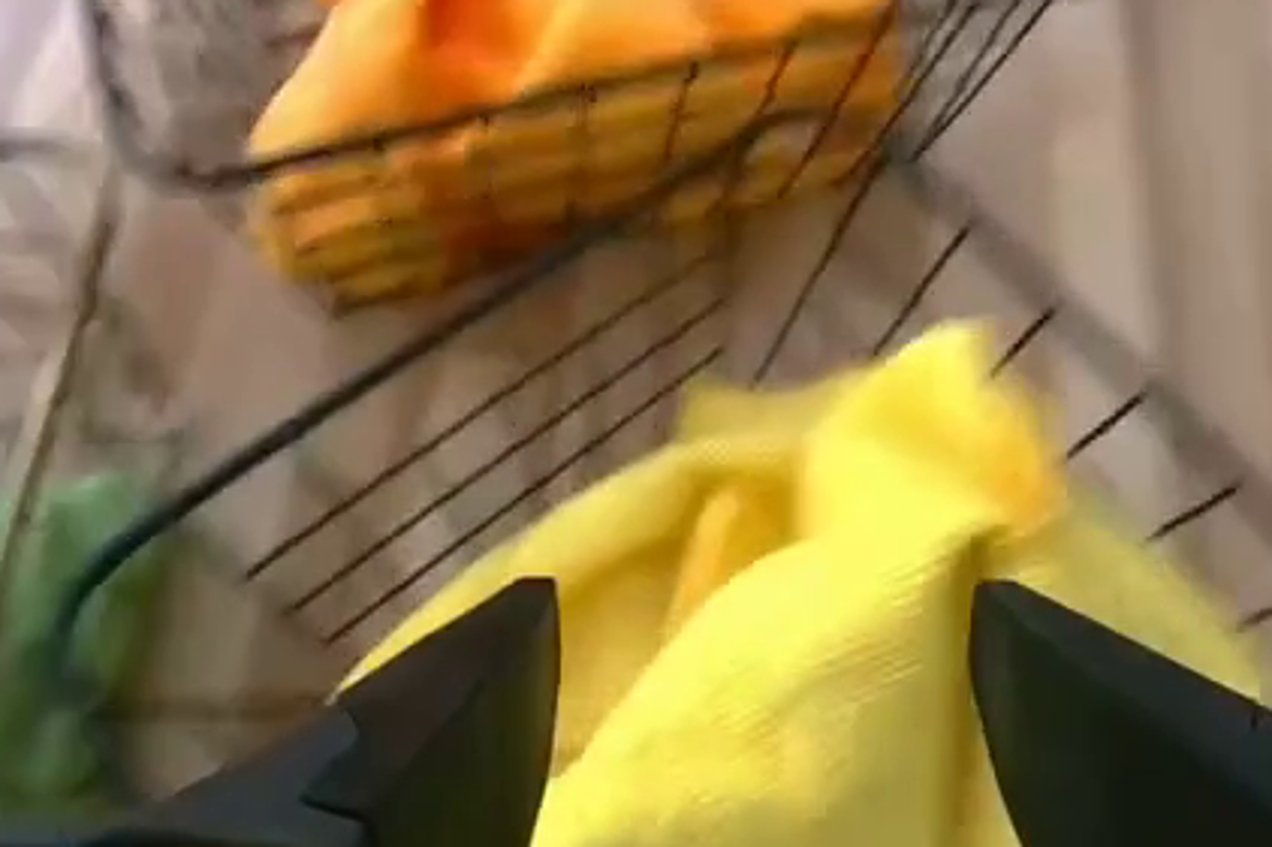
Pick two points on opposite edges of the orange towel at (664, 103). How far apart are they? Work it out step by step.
Real size ≈ 20.1 cm
Edge pixels: (269, 103), (887, 103)
Apparent size = 887 - 269 = 618 px
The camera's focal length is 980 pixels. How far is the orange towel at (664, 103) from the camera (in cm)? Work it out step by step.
Depth = focal length · real size / apparent size = 980 · 20.1 / 618 = 31.9 cm
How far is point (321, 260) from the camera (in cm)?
30.8
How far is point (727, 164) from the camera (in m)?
0.33
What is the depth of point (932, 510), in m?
0.17
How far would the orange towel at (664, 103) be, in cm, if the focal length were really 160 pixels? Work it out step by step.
Depth = focal length · real size / apparent size = 160 · 20.1 / 618 = 5.2 cm
